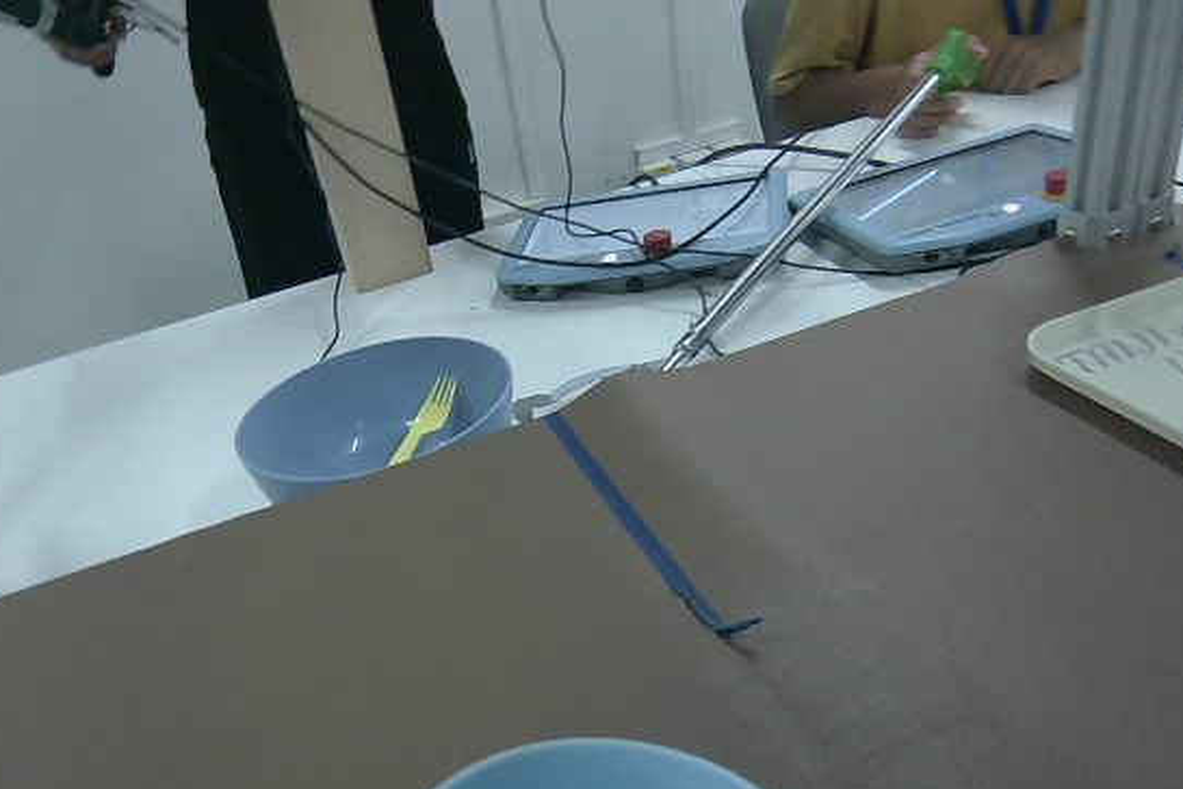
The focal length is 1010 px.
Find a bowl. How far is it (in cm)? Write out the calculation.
Position in the image: (328, 428)
Endpoints: (239, 452), (508, 362)
Span in pixels = sqrt((508 - 239)**2 + (452 - 362)**2) = 284 px
Physical span ~ 19.7 cm
Depth = focal length * physical span / span in pixels = 1010 * 19.7 / 284 = 70.1 cm
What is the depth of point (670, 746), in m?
0.389
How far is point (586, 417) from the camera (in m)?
0.605
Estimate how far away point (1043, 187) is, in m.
0.940
